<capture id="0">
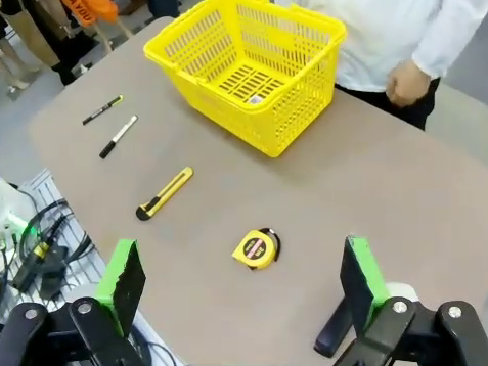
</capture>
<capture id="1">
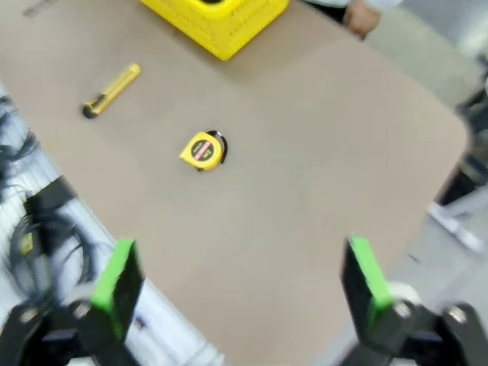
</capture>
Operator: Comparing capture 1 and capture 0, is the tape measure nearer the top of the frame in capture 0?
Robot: no
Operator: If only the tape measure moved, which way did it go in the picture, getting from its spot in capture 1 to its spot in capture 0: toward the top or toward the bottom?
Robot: toward the bottom
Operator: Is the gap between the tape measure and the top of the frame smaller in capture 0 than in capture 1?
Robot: no
